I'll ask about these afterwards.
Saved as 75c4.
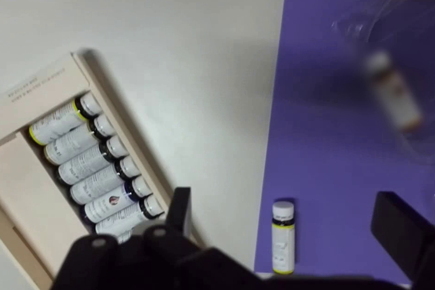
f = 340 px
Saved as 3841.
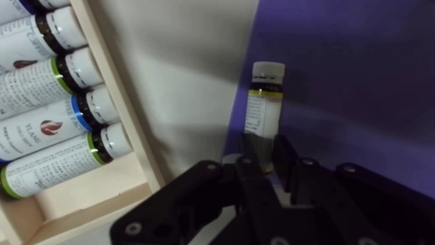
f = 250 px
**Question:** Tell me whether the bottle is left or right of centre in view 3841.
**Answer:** left

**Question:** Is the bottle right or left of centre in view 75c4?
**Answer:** left

